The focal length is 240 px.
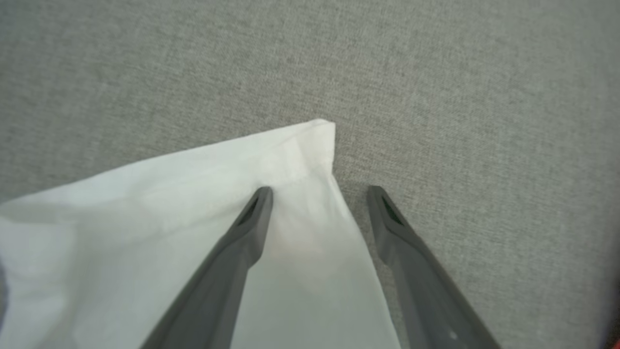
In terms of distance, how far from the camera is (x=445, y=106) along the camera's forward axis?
10.7 centimetres

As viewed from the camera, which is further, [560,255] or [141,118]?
[560,255]

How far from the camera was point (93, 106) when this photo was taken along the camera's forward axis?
0.088m

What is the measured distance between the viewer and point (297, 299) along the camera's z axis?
91 millimetres

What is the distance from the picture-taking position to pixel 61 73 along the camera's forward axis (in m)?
0.087

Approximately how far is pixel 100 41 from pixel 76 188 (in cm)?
5.8

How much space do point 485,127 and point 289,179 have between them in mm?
94

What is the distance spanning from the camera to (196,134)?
92 millimetres

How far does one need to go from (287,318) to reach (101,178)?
3.44 inches

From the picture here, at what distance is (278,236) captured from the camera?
9.3 centimetres

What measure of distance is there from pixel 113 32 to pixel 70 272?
0.093m

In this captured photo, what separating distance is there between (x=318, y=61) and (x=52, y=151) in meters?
0.108

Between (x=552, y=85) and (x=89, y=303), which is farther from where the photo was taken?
(x=552, y=85)

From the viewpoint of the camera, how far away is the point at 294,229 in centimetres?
9.4

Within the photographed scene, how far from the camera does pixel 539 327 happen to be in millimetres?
108

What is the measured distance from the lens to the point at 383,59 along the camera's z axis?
10.5cm

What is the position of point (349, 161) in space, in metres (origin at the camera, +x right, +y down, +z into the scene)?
(0.017, -0.005, 0.099)

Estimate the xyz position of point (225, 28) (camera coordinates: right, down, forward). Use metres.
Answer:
(-0.034, -0.059, 0.096)

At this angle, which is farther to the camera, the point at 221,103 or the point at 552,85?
the point at 552,85

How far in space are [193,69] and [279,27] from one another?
0.039m

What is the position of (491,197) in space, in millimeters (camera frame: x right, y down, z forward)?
(84, 11, 108)
